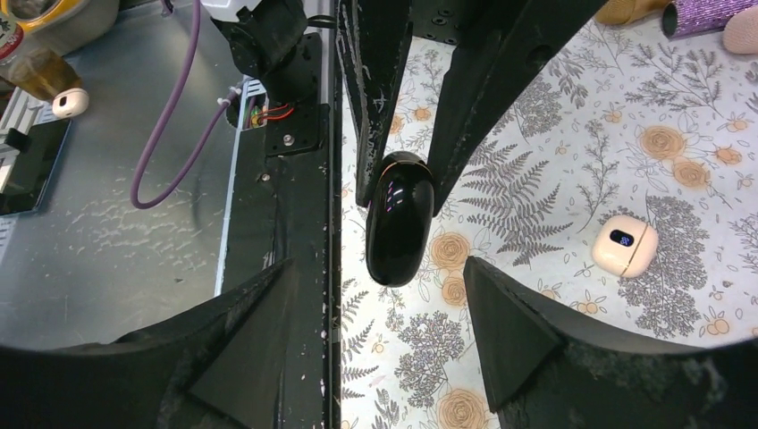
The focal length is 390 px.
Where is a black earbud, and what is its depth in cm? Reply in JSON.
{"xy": [401, 206], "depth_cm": 14.1}
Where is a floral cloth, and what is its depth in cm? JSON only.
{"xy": [622, 138], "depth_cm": 39.4}
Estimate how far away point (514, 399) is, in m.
0.093
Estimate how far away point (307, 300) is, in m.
0.398
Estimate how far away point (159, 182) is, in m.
0.509
